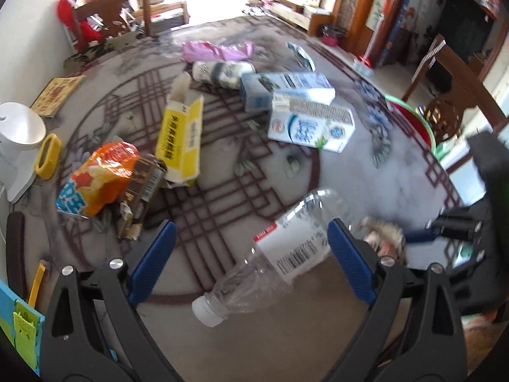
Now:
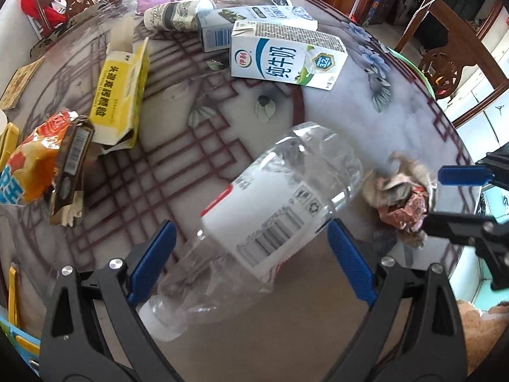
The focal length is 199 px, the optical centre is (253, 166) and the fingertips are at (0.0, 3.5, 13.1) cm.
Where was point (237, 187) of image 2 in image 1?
[281, 226]
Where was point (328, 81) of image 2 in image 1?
[339, 146]
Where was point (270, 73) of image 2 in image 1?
[297, 139]
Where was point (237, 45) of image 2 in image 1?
[275, 117]
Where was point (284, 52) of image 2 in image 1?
[308, 124]
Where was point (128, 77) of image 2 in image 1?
[187, 129]
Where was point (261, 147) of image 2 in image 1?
[289, 196]
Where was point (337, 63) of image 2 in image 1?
[346, 134]
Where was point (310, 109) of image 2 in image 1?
[324, 167]
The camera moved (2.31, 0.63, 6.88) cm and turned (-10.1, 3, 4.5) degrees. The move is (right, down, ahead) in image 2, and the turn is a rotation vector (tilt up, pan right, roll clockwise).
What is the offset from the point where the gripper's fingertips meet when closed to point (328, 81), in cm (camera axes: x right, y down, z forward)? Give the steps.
Match in image 1: (339, 146)
Lens distortion: too large to triangulate
Estimated depth ≈ 18.6 cm
Right of the camera ≈ 8.0 cm
Down from the camera ≈ -8.9 cm
Offset = (right, down, depth) - fingertips = (8.0, -8.9, 18.6) - (0.0, 3.5, 13.1) = (8.0, -12.4, 5.5) cm
Is that point where the fingertips would close? no
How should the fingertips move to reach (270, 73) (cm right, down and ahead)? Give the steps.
Match in image 1: (297, 139)
Lens distortion: too large to triangulate
Estimated depth ≈ 18.4 cm
Right of the camera ≈ 1.8 cm
Down from the camera ≈ -9.2 cm
Offset = (right, down, depth) - fingertips = (1.8, -9.2, 18.4) - (0.0, 3.5, 13.1) = (1.8, -12.7, 5.3) cm
Is that point where the fingertips would close? no
